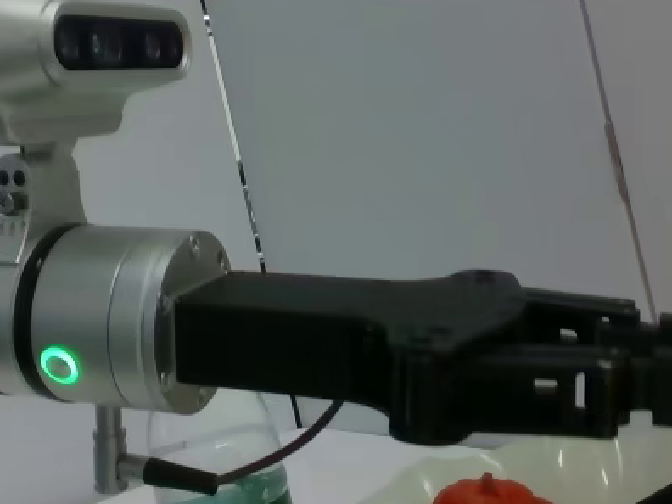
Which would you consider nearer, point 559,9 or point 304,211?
point 559,9

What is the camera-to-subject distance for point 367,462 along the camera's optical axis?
79.3 centimetres

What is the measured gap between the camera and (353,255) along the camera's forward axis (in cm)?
84.8

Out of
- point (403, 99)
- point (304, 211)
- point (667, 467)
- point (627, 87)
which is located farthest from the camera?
point (304, 211)

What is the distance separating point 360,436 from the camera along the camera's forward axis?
2.862 feet

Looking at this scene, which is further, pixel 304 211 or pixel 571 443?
pixel 304 211

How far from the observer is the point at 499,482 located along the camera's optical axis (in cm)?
44.9

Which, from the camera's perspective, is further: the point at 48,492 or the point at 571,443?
the point at 48,492

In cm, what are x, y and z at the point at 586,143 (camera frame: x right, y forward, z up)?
(15.3, 64.3, 6.7)

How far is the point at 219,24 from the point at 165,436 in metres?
0.563

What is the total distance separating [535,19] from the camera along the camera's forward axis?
2.143 ft

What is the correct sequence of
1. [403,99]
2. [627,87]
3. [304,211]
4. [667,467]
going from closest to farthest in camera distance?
[667,467] → [627,87] → [403,99] → [304,211]

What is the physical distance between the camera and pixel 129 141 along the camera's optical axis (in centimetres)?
89.5

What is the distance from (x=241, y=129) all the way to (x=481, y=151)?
0.985ft

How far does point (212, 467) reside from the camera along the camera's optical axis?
0.449 m

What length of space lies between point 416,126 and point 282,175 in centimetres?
18.4

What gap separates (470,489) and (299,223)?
477mm

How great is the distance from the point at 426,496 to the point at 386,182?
0.319 metres

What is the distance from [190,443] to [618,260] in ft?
1.027

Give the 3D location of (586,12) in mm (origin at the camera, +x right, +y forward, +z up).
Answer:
(149, 623, 144)

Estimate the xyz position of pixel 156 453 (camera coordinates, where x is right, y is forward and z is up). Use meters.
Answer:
(-0.080, 0.459, -0.090)

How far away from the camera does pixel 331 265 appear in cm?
87.6

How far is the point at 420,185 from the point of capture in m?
0.768
